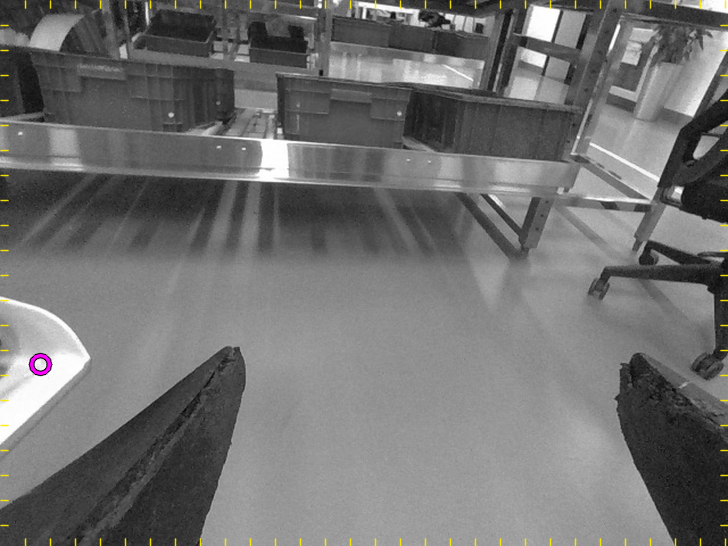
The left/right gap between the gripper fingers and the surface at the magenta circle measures 7.1 in left.
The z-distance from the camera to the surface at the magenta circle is 9.1 in.
